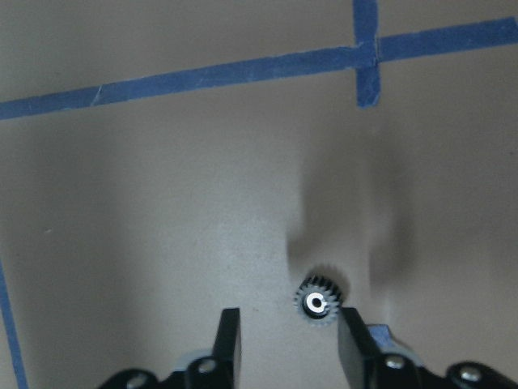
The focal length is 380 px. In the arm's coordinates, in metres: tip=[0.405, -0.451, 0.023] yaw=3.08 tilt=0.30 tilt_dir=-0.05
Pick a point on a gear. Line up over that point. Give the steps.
Gear: pixel (317, 301)
Spot straight below the gripper: (300, 305)
Offset right in the picture ~ 0.008 m
Offset up in the picture ~ 0.002 m
Picture right, in the arm's axes = (cos(yaw), sin(yaw)) = (cos(3.08), sin(3.08)) = (-0.998, 0.062)
Picture up, in the arm's axes = (-sin(yaw), cos(yaw)) = (-0.062, -0.998)
Move = offset right * picture right + offset up * picture up = 0.008 * (-0.998, 0.062) + 0.002 * (-0.062, -0.998) = (-0.008, -0.002) m
New position = tip + move = (0.405, -0.451) + (-0.008, -0.002) = (0.397, -0.453) m
Length of the move = sqrt((-0.008)**2 + (-0.002)**2) = 0.008 m
Lined up to begin with (within 0.02 m)? 0.008 < 0.02, so yes
